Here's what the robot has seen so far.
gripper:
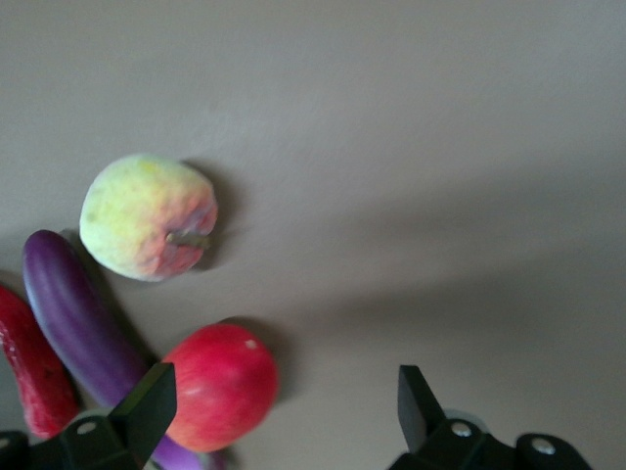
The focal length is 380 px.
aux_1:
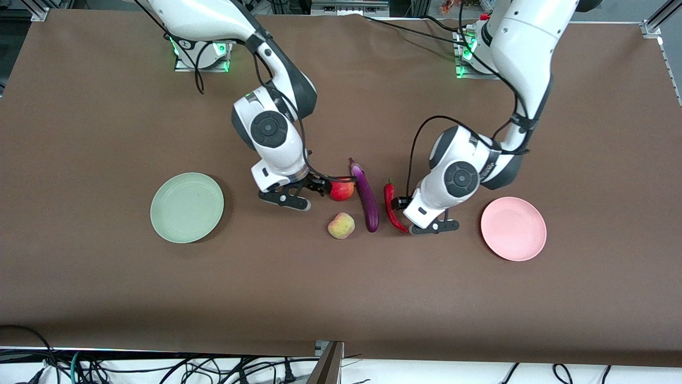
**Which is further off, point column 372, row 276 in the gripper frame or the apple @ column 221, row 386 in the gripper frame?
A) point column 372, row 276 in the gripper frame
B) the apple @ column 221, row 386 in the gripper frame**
A

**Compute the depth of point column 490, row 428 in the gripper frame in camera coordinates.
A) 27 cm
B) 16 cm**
A

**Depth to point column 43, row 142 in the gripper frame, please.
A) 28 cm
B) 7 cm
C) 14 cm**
A

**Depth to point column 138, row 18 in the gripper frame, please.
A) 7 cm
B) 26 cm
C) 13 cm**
B

